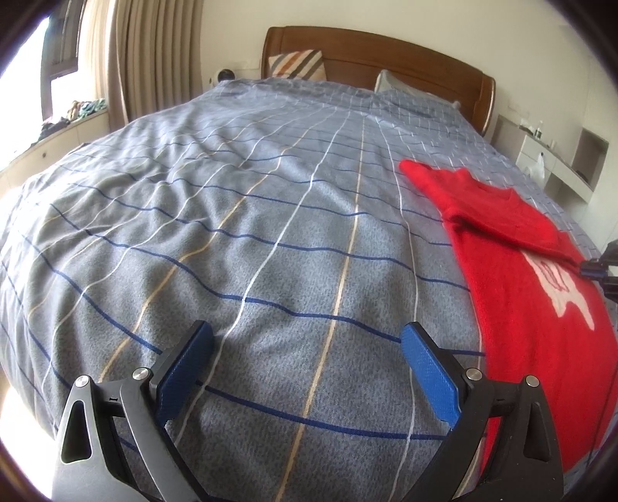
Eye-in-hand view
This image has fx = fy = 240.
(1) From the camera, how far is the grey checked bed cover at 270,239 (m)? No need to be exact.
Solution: ~0.16 m
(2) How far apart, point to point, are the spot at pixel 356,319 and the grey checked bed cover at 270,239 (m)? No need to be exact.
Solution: ~0.08 m
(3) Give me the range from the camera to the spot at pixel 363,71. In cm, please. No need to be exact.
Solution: ~126 cm
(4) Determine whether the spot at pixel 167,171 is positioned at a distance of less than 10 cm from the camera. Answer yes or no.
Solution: No
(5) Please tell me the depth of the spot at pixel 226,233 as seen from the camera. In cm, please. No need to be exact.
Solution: ~17 cm
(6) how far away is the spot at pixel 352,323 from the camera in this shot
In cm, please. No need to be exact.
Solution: ~12 cm
